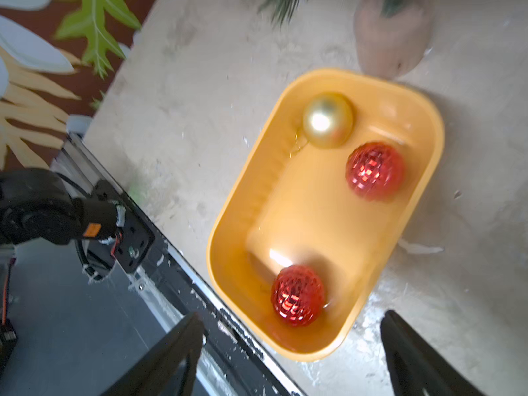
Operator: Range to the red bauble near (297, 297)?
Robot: 0.211 m
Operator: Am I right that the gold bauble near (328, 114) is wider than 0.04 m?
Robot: yes
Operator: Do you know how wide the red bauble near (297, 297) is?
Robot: 0.053 m
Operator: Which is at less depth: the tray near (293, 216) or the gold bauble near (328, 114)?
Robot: the gold bauble
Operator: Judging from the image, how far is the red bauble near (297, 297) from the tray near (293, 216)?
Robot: 0.093 m
